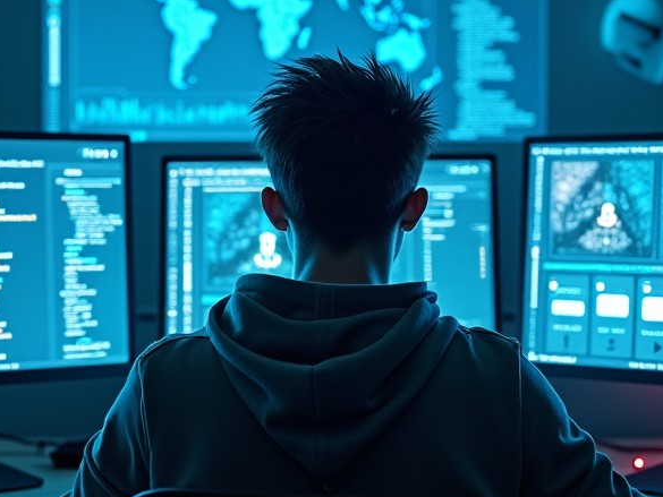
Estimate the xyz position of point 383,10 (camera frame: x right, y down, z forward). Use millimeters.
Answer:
(111, -509, 2080)

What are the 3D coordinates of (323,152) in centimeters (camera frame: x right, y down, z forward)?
(-1, -11, 107)

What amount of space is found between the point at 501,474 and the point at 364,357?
0.20 m

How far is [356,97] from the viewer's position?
1088mm

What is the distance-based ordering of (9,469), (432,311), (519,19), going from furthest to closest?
(519,19)
(9,469)
(432,311)

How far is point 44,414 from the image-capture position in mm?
2121

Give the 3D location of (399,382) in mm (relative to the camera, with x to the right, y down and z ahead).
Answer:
(69, 136, 989)

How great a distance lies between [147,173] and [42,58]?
330 millimetres

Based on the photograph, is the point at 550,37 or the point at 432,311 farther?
the point at 550,37

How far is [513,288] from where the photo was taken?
2.11m

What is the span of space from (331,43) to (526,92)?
1.42 feet

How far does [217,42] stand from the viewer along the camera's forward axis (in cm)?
208

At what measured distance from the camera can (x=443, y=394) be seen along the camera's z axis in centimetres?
100

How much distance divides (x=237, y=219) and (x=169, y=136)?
32cm

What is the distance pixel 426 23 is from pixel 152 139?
2.09ft

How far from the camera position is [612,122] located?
2.09 meters

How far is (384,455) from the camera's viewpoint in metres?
0.98

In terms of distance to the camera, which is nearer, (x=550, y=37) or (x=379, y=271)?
(x=379, y=271)

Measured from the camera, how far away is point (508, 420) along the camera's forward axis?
1.01 m

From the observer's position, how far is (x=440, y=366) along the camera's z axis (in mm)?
1016

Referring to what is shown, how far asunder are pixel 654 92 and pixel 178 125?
1022mm

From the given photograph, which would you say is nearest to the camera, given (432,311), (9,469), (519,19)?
(432,311)

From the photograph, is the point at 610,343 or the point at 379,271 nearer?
the point at 379,271
